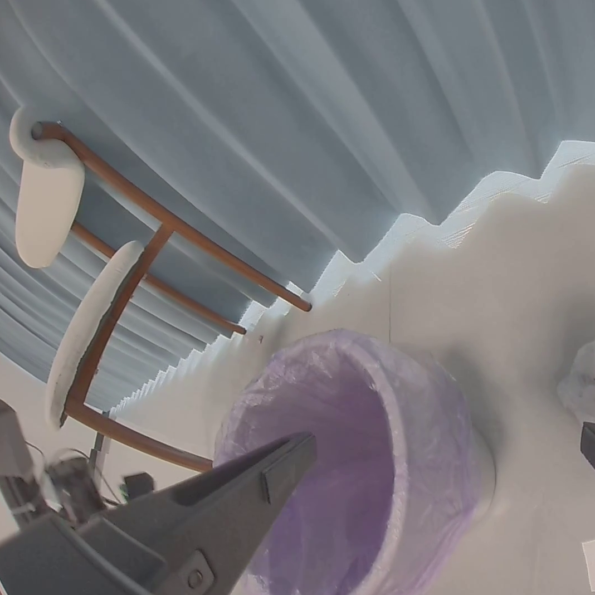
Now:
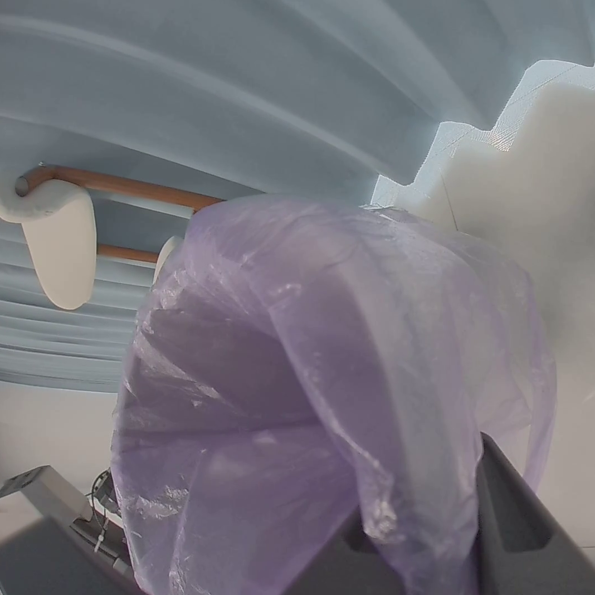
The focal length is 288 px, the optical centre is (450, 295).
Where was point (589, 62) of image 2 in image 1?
[537, 176]
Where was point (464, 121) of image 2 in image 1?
[420, 215]
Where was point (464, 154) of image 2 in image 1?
[416, 245]
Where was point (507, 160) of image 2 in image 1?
[450, 255]
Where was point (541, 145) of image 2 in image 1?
[482, 245]
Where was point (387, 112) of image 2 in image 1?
[353, 192]
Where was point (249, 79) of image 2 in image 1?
[241, 130]
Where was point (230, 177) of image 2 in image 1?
[204, 210]
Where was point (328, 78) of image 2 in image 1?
[307, 149]
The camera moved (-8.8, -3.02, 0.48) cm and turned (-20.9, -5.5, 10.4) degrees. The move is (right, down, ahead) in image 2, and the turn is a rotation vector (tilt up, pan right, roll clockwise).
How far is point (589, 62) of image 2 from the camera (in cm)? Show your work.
In image 1: (537, 176)
Lens distortion: too large to triangulate
Estimated depth ~ 38.8 cm
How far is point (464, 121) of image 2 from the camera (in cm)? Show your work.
In image 1: (420, 215)
Lens distortion: too large to triangulate
Estimated depth ~ 51.0 cm
